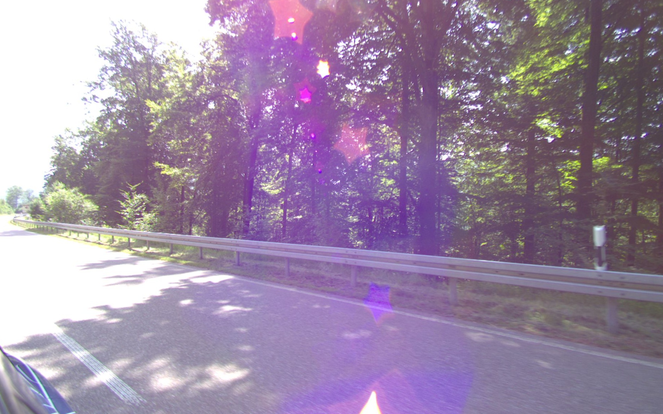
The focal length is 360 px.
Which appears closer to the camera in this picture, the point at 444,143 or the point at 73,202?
the point at 444,143

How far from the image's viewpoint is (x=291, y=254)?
8.06m

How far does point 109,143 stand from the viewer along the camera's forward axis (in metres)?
49.0

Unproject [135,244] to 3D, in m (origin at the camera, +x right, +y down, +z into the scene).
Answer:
(-9.52, 1.76, 17.27)

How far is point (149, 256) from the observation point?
39.1 ft

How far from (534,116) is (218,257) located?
14.4 m

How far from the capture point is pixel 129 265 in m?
10.0

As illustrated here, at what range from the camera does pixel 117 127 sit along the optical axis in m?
50.2

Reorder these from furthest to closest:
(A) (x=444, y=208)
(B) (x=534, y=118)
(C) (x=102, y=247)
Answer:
(A) (x=444, y=208) > (B) (x=534, y=118) > (C) (x=102, y=247)

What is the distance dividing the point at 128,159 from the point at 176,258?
41.3 m

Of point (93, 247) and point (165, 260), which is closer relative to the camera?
point (165, 260)

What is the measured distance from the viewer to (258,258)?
37.5ft

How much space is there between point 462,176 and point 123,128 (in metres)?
46.8

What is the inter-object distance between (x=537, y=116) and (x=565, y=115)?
1501 millimetres

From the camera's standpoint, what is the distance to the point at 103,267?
9.54m

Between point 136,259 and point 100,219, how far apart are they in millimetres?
42110

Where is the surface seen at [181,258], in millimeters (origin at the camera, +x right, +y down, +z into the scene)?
(-4768, 1575, 11286)

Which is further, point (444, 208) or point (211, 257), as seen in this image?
point (444, 208)

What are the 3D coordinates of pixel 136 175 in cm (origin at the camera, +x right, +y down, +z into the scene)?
(-2770, -443, 5044)

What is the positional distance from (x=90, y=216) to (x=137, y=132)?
1318 cm

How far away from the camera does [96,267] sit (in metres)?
9.66

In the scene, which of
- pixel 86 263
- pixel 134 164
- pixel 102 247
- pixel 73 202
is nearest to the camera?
pixel 86 263

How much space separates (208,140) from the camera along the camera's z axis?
101ft
